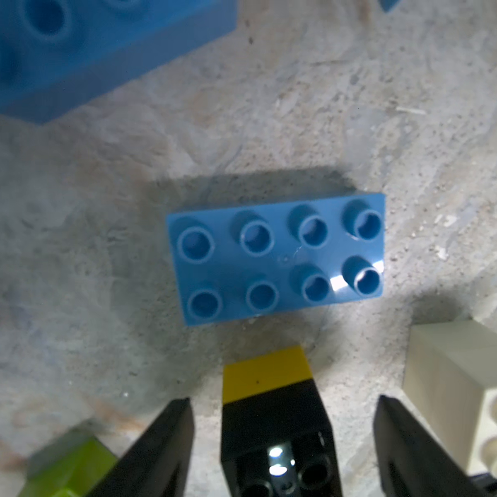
The three-part move needed to put the fingertips on the long blue brick seen at (277, 257) is 0 in to the left, 2 in up and 0 in forward.
